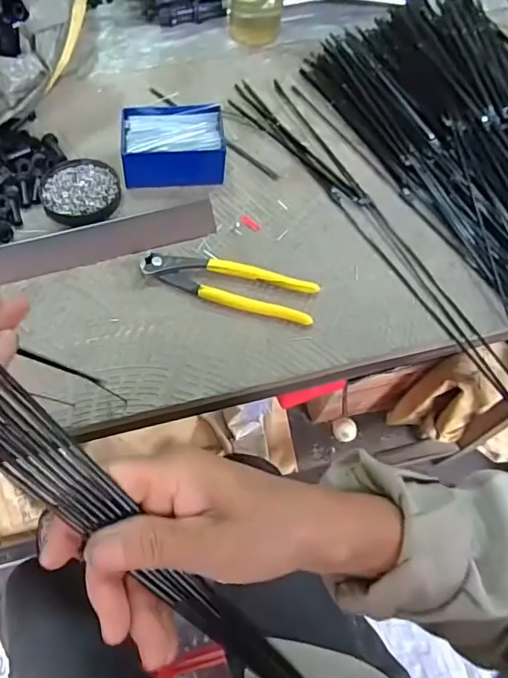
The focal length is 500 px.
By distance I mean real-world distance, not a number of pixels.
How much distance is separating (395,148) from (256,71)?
225 mm

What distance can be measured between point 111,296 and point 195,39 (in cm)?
46.4

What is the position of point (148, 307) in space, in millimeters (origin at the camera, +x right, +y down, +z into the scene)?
(-103, -31, 464)

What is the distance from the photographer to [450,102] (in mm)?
611

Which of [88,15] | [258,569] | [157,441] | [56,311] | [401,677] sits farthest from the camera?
[157,441]

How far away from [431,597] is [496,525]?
0.180 ft

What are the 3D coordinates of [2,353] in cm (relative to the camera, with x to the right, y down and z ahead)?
(-10.9, 0.6, 20.2)

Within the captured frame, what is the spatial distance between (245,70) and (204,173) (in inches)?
8.87

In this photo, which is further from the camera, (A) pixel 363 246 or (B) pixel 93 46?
(B) pixel 93 46

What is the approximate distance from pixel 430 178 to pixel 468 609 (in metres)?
0.441

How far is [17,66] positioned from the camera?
19.72 inches

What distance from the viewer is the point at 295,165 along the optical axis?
22.86 inches

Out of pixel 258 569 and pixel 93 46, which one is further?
pixel 93 46

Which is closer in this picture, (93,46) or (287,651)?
(287,651)

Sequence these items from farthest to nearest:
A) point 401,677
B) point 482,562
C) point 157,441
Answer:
point 157,441, point 401,677, point 482,562

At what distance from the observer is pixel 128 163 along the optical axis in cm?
51.8

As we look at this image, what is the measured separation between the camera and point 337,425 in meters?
0.934

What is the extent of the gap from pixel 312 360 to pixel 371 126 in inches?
12.56

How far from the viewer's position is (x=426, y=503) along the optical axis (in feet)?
0.901

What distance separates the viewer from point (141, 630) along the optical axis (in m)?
0.211

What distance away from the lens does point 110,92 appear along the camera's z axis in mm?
632

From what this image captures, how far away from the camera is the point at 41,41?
506 mm

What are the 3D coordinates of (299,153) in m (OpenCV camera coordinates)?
(0.046, -0.213, 0.592)
